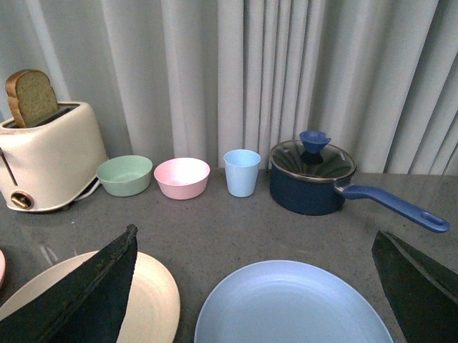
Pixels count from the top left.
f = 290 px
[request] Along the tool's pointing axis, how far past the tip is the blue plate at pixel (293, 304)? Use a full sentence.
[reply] To be level with the blue plate at pixel (293, 304), the gripper must still advance 0.167 meters.
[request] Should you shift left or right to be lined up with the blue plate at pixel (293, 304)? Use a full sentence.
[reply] From the hand's current position, the blue plate at pixel (293, 304) is to the right.
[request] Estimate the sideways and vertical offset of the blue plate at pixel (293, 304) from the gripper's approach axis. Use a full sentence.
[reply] The alignment correction needed for the blue plate at pixel (293, 304) in the gripper's own frame is 0.078 meters to the right and 0.270 meters down.
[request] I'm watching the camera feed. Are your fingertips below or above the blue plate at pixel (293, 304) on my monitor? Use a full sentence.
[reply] In the 2D image, the fingertips are above the blue plate at pixel (293, 304).
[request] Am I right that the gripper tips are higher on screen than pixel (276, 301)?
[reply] Yes.
